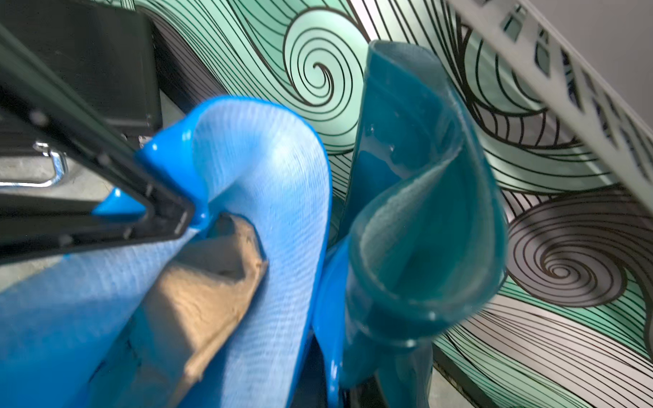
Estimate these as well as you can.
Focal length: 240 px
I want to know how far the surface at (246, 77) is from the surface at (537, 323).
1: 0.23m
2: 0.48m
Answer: 2
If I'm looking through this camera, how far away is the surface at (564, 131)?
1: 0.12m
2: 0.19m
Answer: 2
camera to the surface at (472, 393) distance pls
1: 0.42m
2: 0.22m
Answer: 1
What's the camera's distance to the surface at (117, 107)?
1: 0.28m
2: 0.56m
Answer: 1
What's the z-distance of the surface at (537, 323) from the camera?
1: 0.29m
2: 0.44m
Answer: 1
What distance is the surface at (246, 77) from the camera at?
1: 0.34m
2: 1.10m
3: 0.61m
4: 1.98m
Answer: 1
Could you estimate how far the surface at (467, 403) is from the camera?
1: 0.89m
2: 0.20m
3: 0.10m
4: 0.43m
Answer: 4
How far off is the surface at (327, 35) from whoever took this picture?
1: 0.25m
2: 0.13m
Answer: 1
